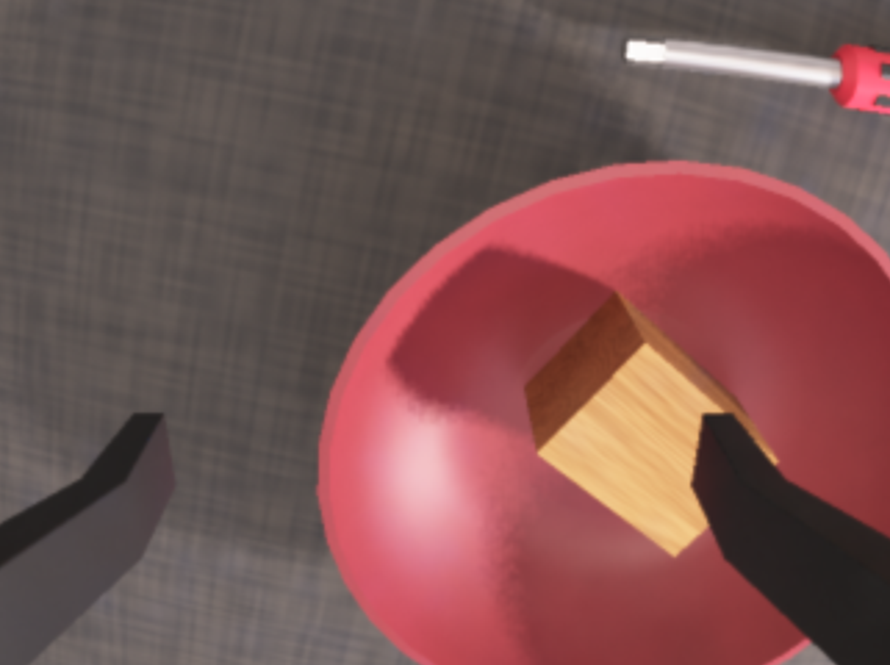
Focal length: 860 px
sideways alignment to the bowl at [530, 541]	Right: 1.3 inches
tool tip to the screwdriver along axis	3.8 inches
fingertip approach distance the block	2.7 inches
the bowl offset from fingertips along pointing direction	4.1 inches
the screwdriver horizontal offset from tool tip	Right: 4.3 inches
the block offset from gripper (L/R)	Right: 2.0 inches
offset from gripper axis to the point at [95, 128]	Left: 3.8 inches, up: 1.4 inches
